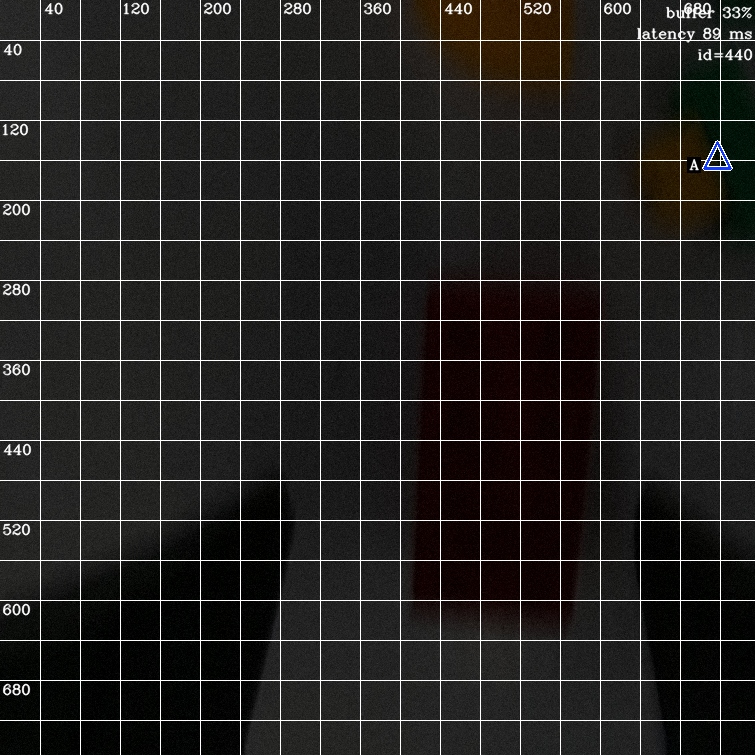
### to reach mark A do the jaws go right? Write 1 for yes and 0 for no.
1

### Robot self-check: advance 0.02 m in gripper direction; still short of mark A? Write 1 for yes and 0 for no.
1

